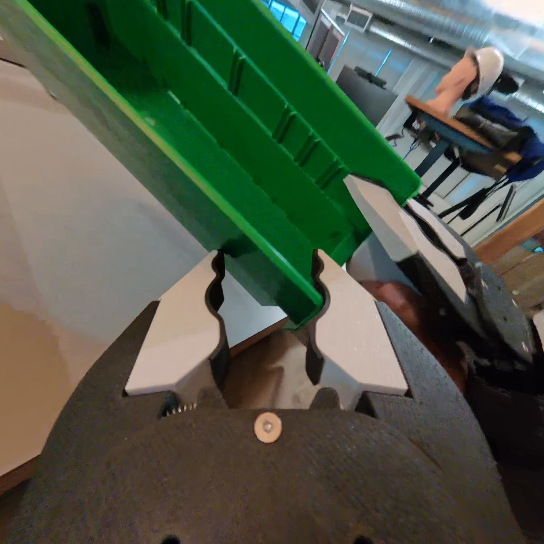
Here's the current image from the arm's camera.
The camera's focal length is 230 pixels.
Query: How far is the long green bin near (241,153) from where the picture was taken? No need to be exact. Write numbers in words.
Result: Eight inches
Query: So how far is the grey table near (73,235) from the long green bin near (241,153)? No need to be exact. Write numbers in words.
Result: Seven inches
Query: Let me know the depth of the spot at (539,234). No need to be exact. Write numbers in words.
Result: One hundred twenty inches
Query: Find the difference in distance from the camera, the spot at (41,139) versus the spot at (265,50). No need to be exact. Write numbers in words.
Result: Five inches
Query: I want to know how far the grey table near (73,235) is from the camera. No need to be exact. Write numbers in words.
Result: Eight inches
Query: Estimate depth: the spot at (321,305). No need to be exact. Write numbers in words.
Result: Four inches
Query: Depth reading at the spot at (329,81)? No need to be exact. Write numbers in words.
Result: Five inches
